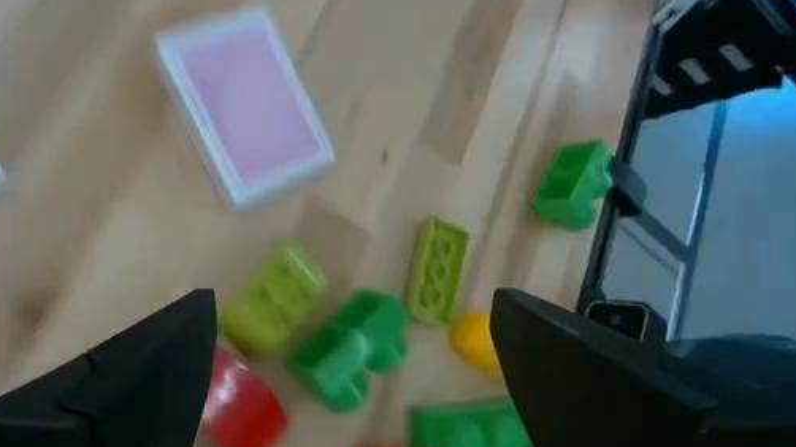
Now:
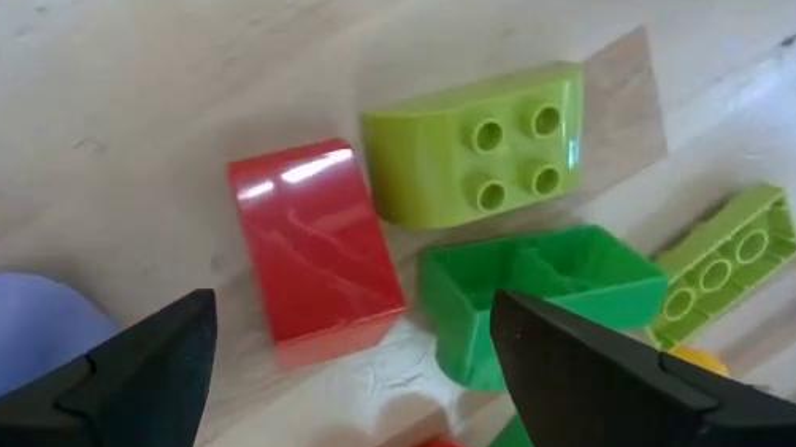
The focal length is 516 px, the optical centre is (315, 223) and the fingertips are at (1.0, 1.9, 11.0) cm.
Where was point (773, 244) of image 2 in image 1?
[457, 238]
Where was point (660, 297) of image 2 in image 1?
[404, 305]
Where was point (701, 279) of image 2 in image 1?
[435, 277]
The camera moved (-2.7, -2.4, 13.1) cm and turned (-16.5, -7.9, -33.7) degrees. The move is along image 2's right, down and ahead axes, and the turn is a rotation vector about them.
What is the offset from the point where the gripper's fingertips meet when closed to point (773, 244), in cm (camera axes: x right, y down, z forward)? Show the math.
Same point in image 1: (457, 238)
Lens distortion: small
With the camera's turn undone = (457, 238) rotated by (16.5, 7.9, 33.7) degrees = (544, 196)
Shift in x = 544 - 773 = -229 px
Pixels from centre = 544 - 315 = 229 px
Depth = (focal length * move right - pixels from centre * move ahead) / shift = (516 * (-2.7) - 229 * 13.1) / (-229) = (-1393.2 - 2999.9) / (-229) = -4393.1 / (-229) = 19.2 cm
Right of the camera ~ 17.3 cm
Down from the camera ~ 0.8 cm
From the fingertips = (right, down, depth) - fingertips = (17.3, 0.8, 19.2) - (1.0, 1.9, 11.0) = (16.3, -1.1, 8.2) cm
Is that point where the fingertips would close? no
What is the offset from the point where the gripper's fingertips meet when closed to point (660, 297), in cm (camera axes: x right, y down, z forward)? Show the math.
Same point in image 1: (404, 305)
Lens distortion: small
With the camera's turn undone = (404, 305) rotated by (16.5, 7.9, 33.7) degrees = (454, 221)
Shift in x = 454 - 660 = -206 px
Pixels from centre = 454 - 315 = 139 px
Depth = (focal length * move right - pixels from centre * move ahead) / shift = (516 * (-2.7) - 139 * 13.1) / (-206) = (-1393.2 - 1820.9) / (-206) = -3214.1 / (-206) = 15.6 cm
Right of the camera ~ 10.6 cm
Down from the camera ~ 2.3 cm
From the fingertips = (right, down, depth) - fingertips = (10.6, 2.3, 15.6) - (1.0, 1.9, 11.0) = (9.6, 0.4, 4.6) cm
Is that point where the fingertips would close? no
